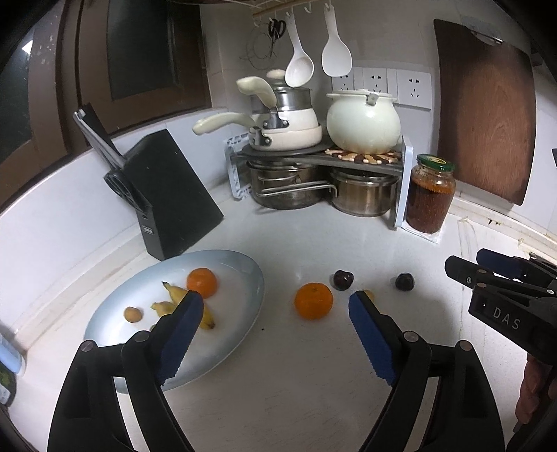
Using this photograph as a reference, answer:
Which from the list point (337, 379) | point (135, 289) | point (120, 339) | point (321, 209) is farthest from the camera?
point (321, 209)

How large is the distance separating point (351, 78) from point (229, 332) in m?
0.587

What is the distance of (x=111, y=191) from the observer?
329 mm

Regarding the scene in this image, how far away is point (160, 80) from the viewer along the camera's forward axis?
0.369 m

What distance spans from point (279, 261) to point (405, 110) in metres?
0.452

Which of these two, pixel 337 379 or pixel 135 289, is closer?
pixel 337 379

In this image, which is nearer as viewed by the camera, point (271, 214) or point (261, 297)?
point (261, 297)

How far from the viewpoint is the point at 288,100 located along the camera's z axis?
37.7cm

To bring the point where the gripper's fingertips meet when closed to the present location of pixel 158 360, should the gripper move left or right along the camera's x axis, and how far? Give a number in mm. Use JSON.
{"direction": "left", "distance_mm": 42}

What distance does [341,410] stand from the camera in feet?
0.501

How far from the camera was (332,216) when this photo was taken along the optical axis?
45.2 cm

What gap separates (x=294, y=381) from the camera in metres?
0.189

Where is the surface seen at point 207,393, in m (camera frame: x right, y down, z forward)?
(-0.075, 0.172, 0.179)

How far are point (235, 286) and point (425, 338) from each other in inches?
10.80

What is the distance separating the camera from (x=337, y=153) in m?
0.384

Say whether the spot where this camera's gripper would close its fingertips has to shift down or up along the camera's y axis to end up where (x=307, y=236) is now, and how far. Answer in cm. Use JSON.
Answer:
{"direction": "up", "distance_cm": 3.3}

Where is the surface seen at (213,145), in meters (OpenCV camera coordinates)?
(-0.162, -0.234, 0.501)

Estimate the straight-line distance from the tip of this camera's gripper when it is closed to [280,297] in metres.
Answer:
0.167

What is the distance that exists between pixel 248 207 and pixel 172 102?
1.144 feet

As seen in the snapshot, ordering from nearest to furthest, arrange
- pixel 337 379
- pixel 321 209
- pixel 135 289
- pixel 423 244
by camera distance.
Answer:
pixel 337 379, pixel 135 289, pixel 423 244, pixel 321 209

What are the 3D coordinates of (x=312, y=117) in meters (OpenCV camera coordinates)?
(0.080, -0.260, 0.414)

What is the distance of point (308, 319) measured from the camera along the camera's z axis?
0.254 meters

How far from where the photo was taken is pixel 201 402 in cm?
16.9

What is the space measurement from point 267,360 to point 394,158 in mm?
403

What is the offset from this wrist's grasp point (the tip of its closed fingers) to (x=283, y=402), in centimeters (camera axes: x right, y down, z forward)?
(0.8, 13.4, 3.8)

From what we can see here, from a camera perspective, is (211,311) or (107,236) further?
(107,236)

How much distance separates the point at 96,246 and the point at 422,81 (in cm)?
78.9
